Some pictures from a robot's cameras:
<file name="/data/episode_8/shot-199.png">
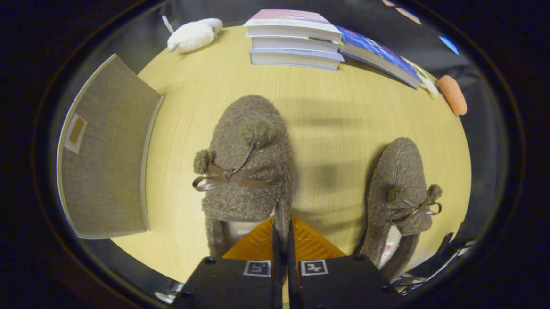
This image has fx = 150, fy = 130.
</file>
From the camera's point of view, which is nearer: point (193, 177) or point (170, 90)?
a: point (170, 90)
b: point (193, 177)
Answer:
b
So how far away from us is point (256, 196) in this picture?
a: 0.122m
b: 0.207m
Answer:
a
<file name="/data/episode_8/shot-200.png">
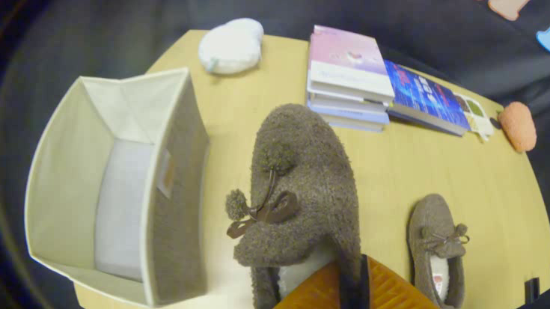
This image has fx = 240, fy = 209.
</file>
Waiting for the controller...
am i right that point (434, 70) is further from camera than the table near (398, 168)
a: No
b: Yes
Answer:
b
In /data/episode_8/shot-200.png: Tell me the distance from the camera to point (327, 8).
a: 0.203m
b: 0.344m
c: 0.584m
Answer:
c
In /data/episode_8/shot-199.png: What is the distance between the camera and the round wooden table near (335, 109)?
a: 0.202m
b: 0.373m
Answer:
a
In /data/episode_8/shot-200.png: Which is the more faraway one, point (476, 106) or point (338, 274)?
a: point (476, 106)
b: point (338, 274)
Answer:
a
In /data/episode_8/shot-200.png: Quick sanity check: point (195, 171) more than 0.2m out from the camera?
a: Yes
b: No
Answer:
a
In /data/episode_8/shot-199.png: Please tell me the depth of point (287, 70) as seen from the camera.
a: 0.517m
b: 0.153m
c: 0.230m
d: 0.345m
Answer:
c
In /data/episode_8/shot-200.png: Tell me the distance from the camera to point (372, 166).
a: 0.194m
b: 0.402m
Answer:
b
